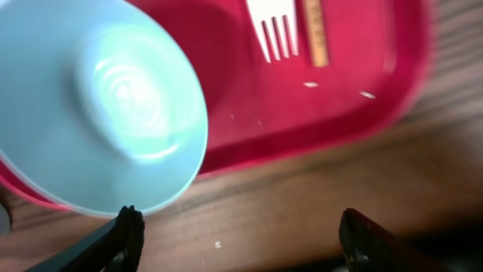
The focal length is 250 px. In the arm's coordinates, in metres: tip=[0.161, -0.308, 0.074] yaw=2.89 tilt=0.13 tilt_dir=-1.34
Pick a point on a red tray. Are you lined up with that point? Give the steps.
Red tray: at (339, 99)
Spot straight below the gripper: (247, 150)
Offset right in the image ≈ 0.058 m
Offset up in the image ≈ 0.033 m
Image right, in the arm's axes = (cos(yaw), sin(yaw)) = (cos(2.89), sin(2.89)) = (-0.969, 0.249)
Image up, in the arm's axes = (-sin(yaw), cos(yaw)) = (-0.249, -0.969)
Move = offset right · image right + offset up · image up = 0.058 · (-0.969, 0.249) + 0.033 · (-0.249, -0.969) = (-0.064, -0.018) m
Goal = tip + move = (0.161, -0.308) + (-0.064, -0.018) = (0.097, -0.326) m
Distance to move = √((-0.064)² + (-0.018)²) = 0.066 m
Lined up (within 0.02 m)? 0.066 ≥ 0.02, so no
